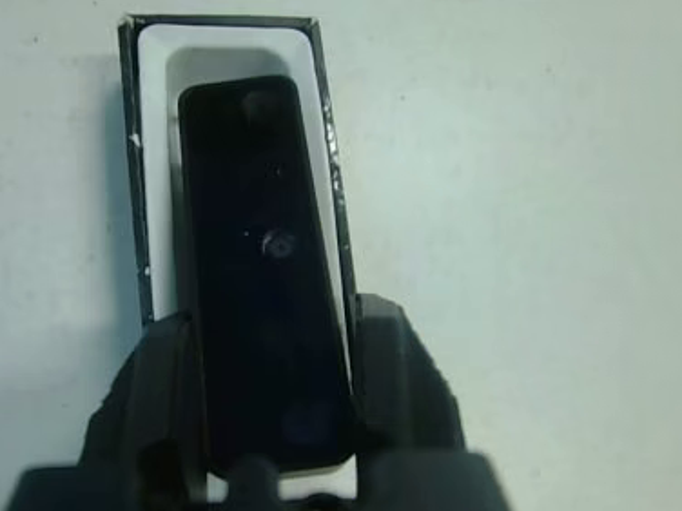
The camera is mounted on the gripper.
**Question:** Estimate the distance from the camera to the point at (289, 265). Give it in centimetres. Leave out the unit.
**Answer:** 11.0

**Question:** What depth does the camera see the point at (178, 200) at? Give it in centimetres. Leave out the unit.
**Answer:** 11.7

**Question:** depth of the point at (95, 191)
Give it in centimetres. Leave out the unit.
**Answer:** 13.9

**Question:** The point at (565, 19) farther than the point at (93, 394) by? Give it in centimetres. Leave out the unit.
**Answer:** 8.0

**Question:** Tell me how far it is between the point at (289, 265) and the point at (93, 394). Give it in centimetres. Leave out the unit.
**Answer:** 6.1

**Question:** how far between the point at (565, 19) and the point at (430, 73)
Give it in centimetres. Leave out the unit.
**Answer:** 5.6

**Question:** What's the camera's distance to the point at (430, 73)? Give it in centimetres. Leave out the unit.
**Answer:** 18.1

